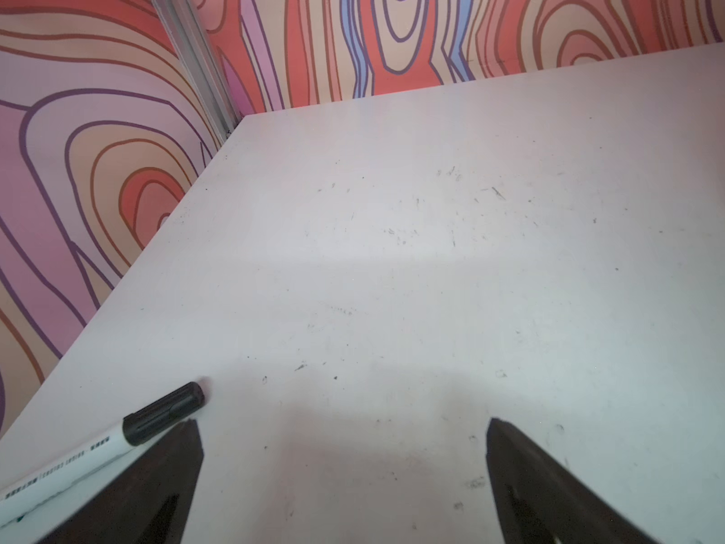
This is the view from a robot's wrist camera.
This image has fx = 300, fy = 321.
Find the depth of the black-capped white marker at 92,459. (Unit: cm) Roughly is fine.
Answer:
15
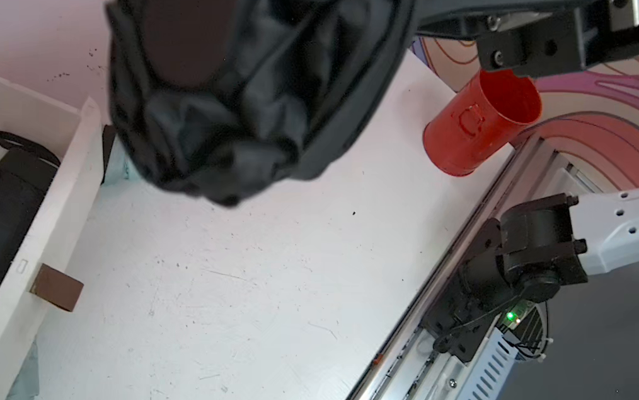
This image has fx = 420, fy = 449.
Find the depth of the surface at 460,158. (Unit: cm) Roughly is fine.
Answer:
61
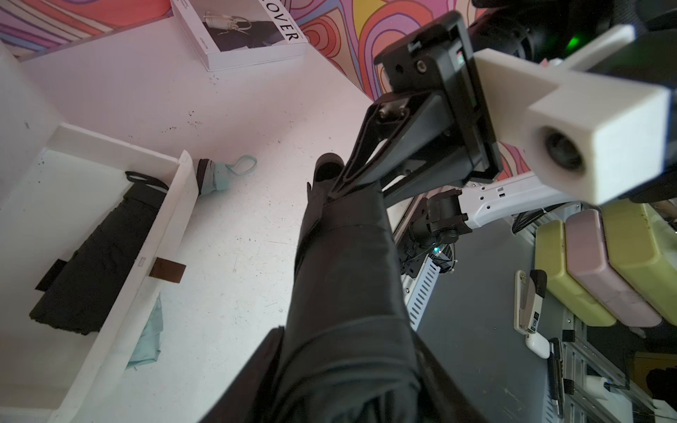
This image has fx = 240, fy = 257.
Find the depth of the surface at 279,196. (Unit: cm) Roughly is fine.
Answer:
48
